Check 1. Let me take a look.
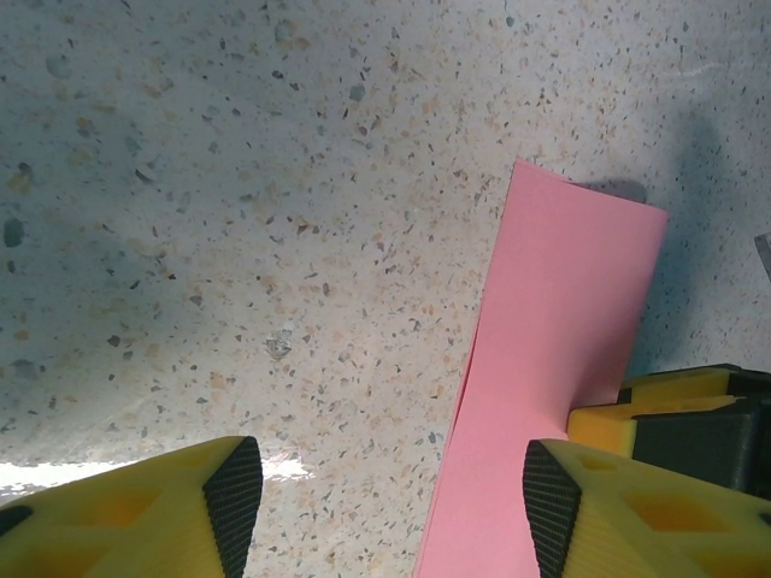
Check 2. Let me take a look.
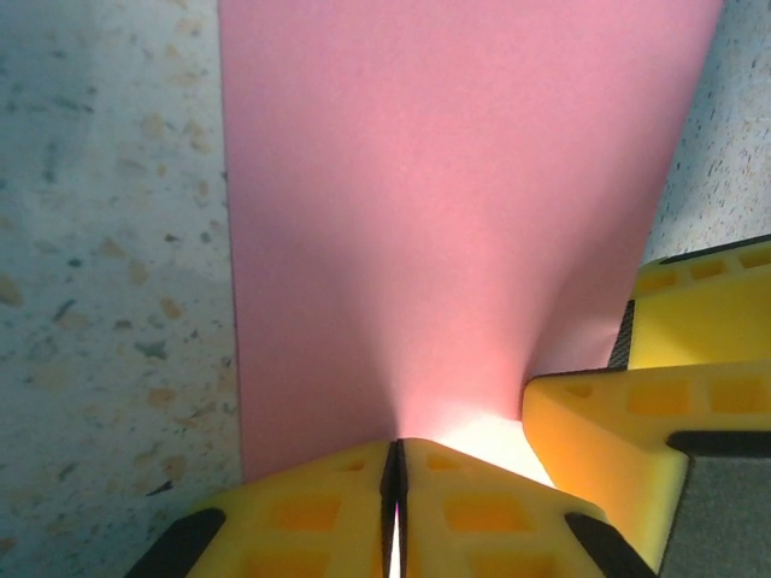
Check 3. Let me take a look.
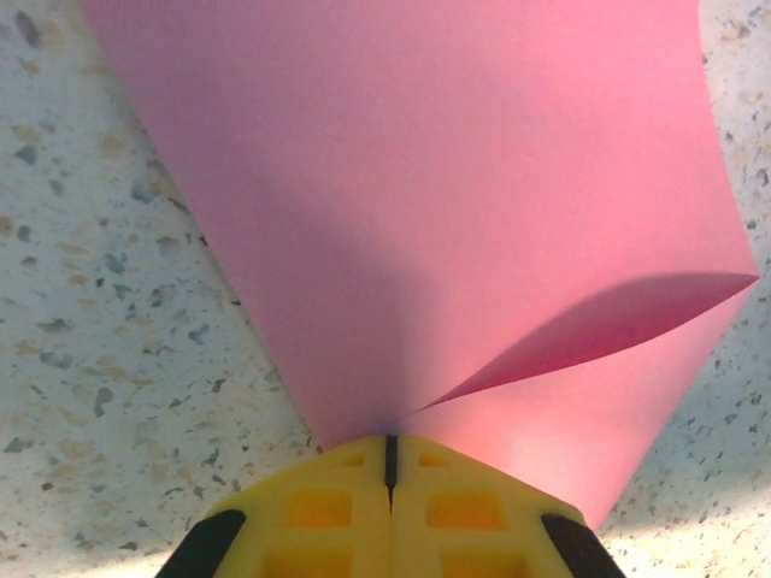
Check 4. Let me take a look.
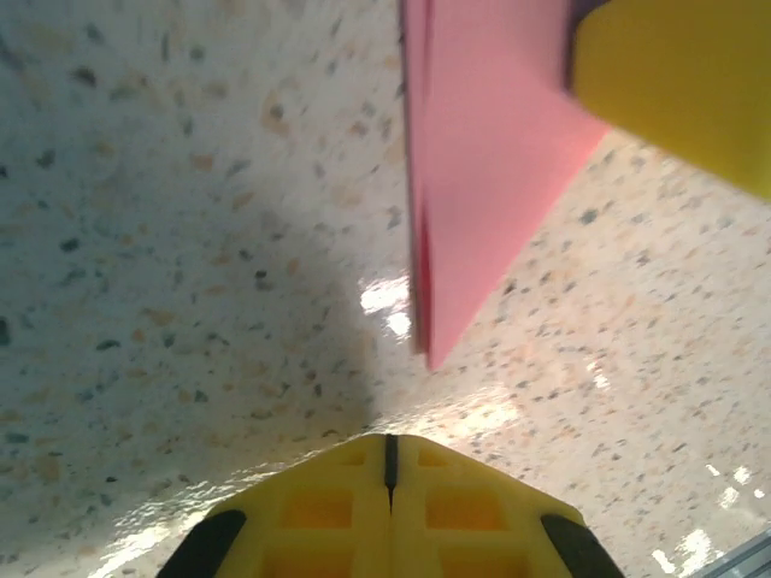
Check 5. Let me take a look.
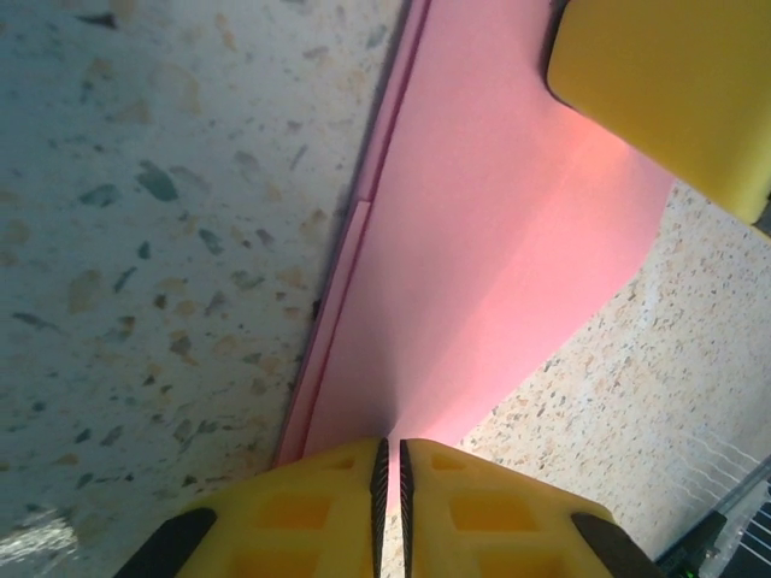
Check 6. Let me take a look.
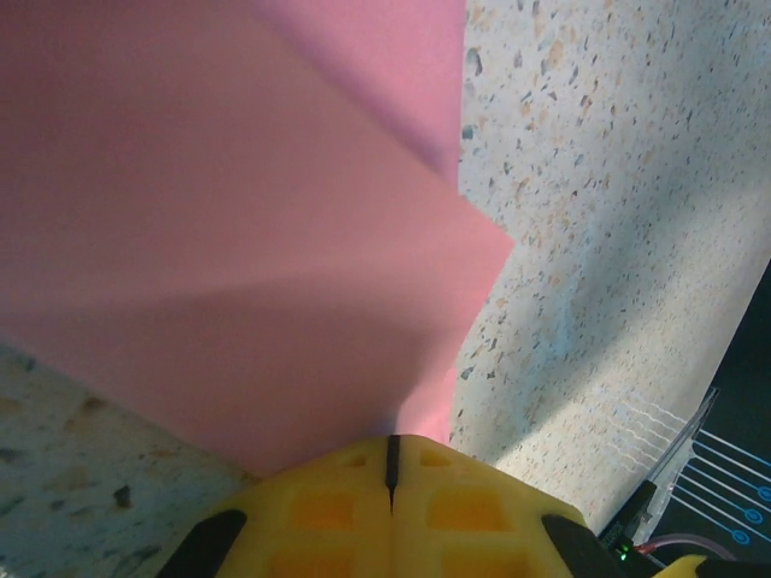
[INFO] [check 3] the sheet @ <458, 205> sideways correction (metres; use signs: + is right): +0.01
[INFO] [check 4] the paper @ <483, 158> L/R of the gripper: right
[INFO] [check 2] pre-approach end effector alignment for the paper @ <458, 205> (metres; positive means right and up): [+0.01, +0.05]
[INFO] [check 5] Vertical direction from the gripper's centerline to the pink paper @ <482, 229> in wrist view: up
